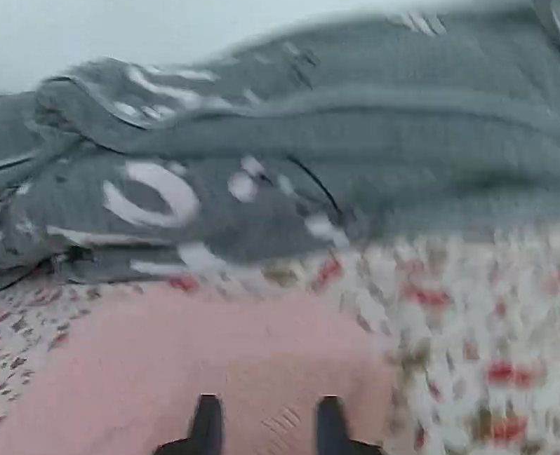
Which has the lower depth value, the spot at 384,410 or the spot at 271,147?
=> The spot at 384,410
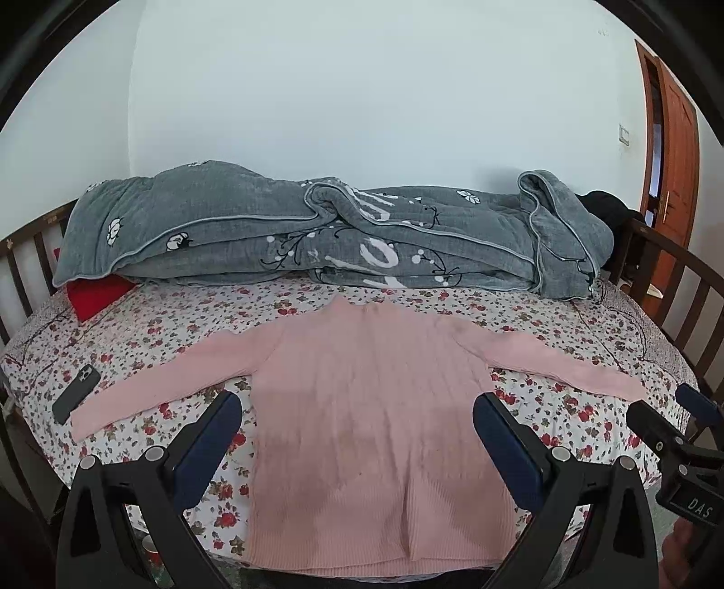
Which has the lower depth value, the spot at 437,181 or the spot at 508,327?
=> The spot at 508,327
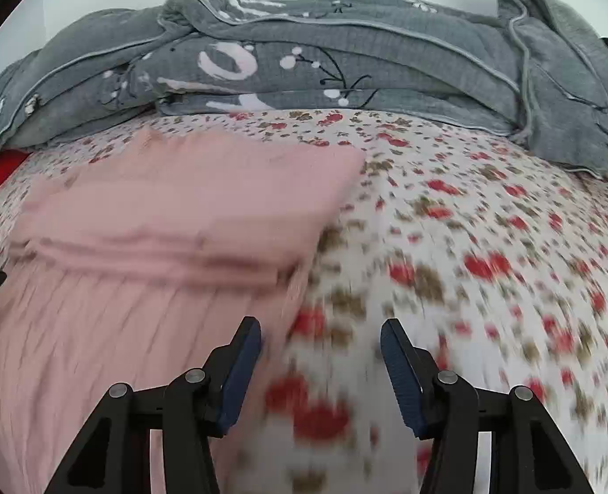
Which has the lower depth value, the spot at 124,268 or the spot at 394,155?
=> The spot at 124,268
